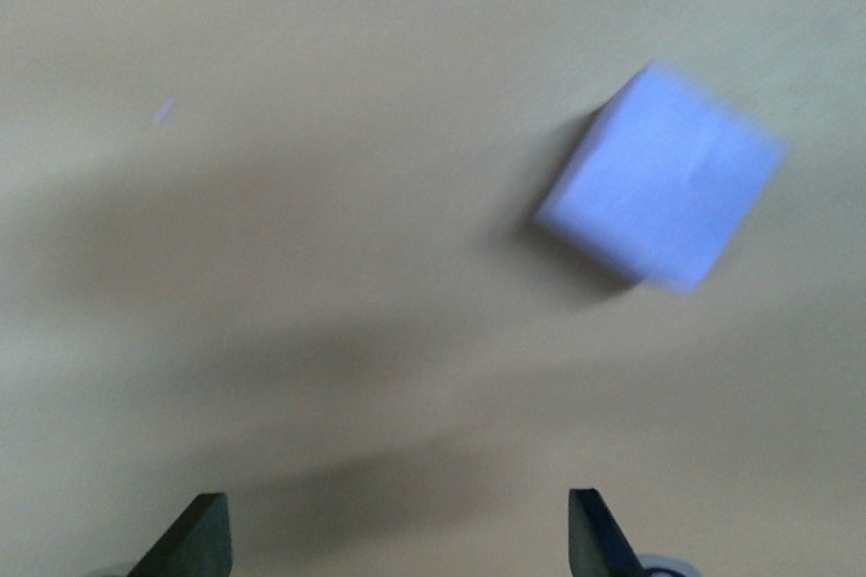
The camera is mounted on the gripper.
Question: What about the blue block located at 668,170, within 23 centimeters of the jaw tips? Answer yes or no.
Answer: Yes

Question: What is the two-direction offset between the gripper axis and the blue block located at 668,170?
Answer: 9.5 centimeters to the right, then 9.7 centimeters up

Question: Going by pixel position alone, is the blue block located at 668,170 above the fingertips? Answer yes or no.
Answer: Yes

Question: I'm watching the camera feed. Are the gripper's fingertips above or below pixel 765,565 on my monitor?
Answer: Above

